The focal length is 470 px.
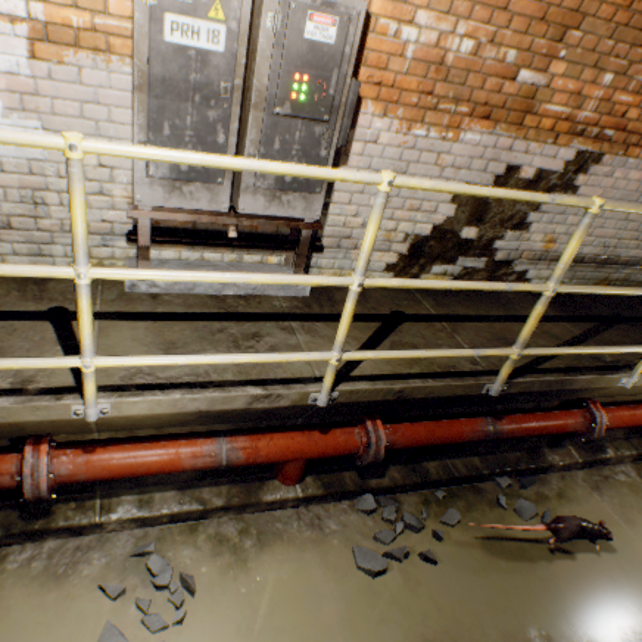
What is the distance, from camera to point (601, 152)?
164 inches

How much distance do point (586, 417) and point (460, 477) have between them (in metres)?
1.19

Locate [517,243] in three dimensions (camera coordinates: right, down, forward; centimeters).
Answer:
(179, -70, 447)

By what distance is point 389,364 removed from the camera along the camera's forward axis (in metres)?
3.10

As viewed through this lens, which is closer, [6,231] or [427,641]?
[427,641]

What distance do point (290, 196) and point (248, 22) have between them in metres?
1.00

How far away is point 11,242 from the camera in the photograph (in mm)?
3018

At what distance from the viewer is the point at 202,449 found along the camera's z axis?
9.00ft

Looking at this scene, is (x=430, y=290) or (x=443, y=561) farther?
(x=430, y=290)

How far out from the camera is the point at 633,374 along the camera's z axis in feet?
12.0

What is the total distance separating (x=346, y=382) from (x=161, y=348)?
1120mm

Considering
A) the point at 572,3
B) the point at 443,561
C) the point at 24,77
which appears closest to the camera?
the point at 24,77

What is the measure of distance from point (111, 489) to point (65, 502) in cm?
26

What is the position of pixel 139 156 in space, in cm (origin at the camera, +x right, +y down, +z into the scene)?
(-67, -60, 170)

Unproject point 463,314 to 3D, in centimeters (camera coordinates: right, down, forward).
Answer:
(116, -5, 397)

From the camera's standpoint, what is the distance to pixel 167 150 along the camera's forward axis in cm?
173

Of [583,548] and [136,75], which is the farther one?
[583,548]

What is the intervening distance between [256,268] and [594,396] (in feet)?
9.87

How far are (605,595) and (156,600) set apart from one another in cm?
285

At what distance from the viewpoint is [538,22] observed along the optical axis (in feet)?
10.9

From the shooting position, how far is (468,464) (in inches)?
146

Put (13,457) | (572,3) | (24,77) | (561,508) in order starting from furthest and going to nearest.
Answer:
(561,508) > (572,3) > (24,77) > (13,457)

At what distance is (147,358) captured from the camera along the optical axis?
2.19 m
